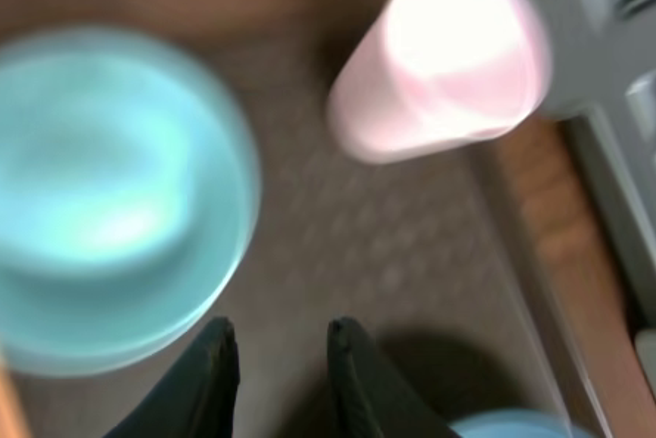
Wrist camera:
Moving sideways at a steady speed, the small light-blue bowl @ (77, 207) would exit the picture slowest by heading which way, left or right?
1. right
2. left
1.
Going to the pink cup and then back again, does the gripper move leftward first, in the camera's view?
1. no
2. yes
1.
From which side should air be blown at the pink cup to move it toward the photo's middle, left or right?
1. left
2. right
2.
